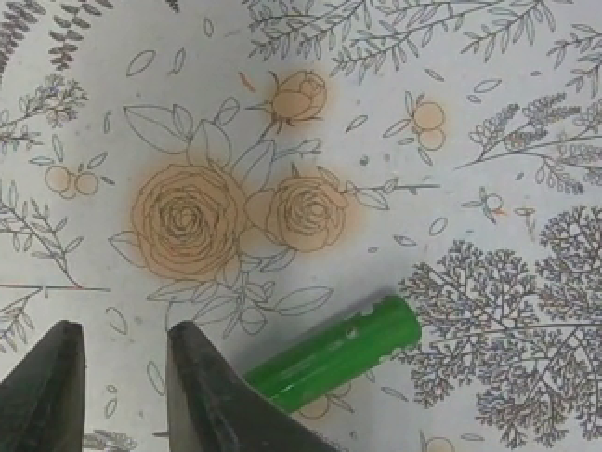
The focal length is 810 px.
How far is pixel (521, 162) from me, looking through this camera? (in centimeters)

The depth is 29.5 centimetres.

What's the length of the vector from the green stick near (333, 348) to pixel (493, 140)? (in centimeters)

About 9.0 centimetres apart.

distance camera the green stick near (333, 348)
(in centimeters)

27.4 centimetres, roughly.

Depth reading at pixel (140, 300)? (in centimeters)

It's roughly 28.0 centimetres from the lens.

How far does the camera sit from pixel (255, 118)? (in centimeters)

28.3 centimetres or so.

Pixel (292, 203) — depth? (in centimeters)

That's 28.6 centimetres.

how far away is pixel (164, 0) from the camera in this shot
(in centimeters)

Maybe 27.7 centimetres.

